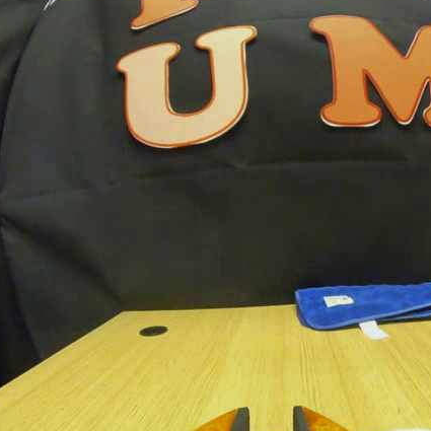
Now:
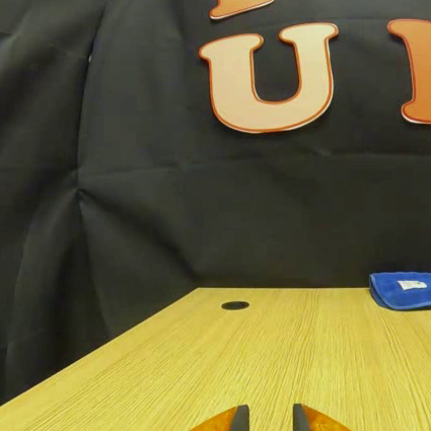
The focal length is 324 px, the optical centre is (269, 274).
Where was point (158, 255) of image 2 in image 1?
[79, 280]
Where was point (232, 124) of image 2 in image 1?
[146, 139]
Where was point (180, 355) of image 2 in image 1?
[86, 387]
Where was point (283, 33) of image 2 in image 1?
[200, 40]
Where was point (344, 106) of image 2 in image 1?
[261, 113]
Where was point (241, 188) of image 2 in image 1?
[155, 206]
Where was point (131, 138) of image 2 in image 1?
[48, 159]
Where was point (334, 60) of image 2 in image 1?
[250, 64]
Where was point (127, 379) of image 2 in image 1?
[33, 413]
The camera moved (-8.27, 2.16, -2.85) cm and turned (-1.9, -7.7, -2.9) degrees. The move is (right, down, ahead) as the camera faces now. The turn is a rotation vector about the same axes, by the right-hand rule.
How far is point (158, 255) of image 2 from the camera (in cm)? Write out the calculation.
In image 1: (79, 280)
Lens distortion: too large to triangulate
Depth by eye ~ 74.8 cm
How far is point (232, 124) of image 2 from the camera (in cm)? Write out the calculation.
In image 1: (146, 139)
Lens distortion: too large to triangulate
Depth by eye ~ 63.0 cm
